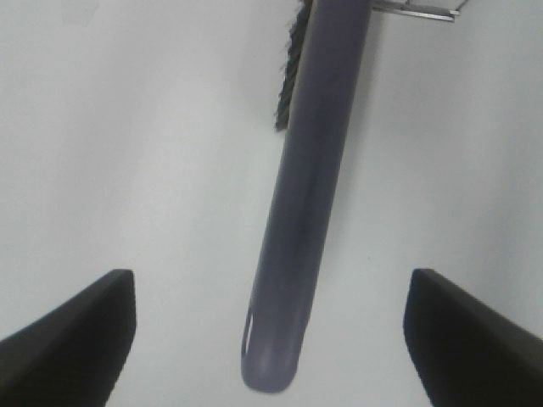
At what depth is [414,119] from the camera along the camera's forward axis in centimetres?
31.8

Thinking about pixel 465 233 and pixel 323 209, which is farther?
pixel 465 233

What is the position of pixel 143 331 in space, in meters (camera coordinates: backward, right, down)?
(-0.327, -0.098, 0.109)

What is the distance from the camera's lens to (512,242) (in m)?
0.32

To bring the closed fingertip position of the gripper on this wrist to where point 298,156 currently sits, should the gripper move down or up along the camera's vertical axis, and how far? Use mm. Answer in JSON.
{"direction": "up", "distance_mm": 47}

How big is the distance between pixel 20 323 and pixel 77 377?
0.29 m

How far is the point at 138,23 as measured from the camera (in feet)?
1.02

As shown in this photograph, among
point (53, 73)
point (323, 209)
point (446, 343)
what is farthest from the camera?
point (53, 73)

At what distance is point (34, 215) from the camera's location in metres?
0.32

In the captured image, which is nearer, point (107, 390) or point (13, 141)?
point (107, 390)

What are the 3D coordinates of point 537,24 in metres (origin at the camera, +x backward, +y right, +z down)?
(-0.315, 0.195, -0.121)

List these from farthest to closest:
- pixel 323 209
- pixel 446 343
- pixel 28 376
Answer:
1. pixel 323 209
2. pixel 446 343
3. pixel 28 376

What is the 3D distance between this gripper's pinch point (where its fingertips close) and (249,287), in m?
0.21

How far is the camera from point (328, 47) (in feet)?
0.68

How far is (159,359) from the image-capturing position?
0.33 m

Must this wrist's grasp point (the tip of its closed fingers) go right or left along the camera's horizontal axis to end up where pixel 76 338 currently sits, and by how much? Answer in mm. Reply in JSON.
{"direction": "left", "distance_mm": 39}

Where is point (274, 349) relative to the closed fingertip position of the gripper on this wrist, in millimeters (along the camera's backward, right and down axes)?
(-78, 1, 43)

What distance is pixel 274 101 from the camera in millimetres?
316

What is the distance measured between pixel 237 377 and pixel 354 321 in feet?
0.33

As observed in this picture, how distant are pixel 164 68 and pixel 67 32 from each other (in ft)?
0.24

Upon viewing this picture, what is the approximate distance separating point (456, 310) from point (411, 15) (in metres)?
0.28

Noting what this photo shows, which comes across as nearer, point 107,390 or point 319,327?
point 107,390

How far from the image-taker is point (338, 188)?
320 mm

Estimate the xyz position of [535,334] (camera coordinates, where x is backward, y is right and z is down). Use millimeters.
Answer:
(-330, 203, 112)

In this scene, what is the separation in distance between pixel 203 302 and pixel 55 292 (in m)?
0.11

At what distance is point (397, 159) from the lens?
0.32 m
